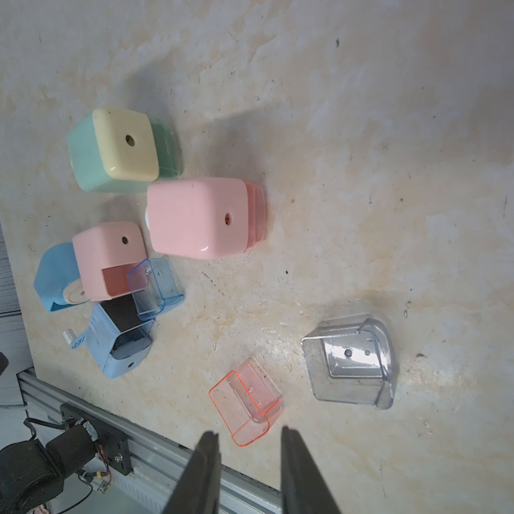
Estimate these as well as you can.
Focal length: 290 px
What gripper opening do I need for the small pink sharpener at (110, 250)? In millimeters, please. Just the number.

78

Can you tell how far the pencil sharpener at (125, 150) is from the camera? In millimeters, please. Just the number.

237

Camera distance of the small pink sharpener at (110, 250)? In millimeters, please. Just the number.

308

Tell me how far it is between the pencil sharpener at (125, 150) and the small pink sharpener at (110, 250). In millimeters, please. Just the number.

111

